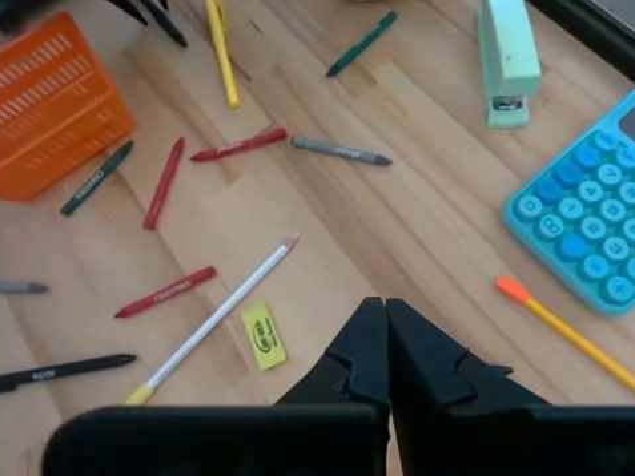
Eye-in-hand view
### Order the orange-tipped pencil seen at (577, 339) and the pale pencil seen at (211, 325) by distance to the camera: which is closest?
Should be the orange-tipped pencil.

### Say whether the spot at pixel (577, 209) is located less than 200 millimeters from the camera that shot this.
no

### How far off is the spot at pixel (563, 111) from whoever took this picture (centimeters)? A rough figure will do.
It's roughly 34 centimeters from the lens.

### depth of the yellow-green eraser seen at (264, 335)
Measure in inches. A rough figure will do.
Roughly 13 inches.

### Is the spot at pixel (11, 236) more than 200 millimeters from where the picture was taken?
yes

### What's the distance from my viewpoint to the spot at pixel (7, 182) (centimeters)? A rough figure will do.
Looks like 37 centimeters.

